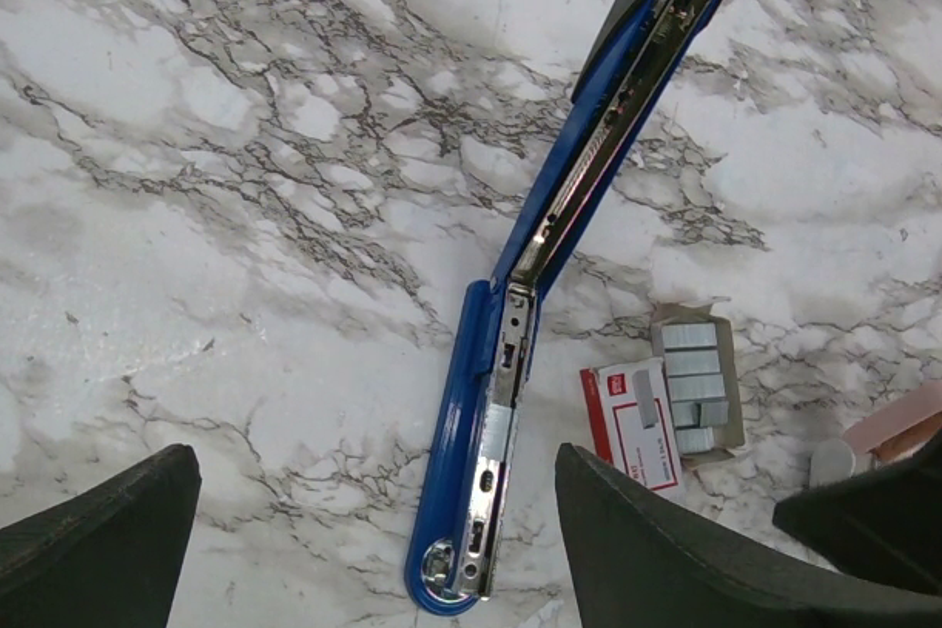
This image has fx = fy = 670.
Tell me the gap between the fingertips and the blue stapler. Estimated at 142 mm.
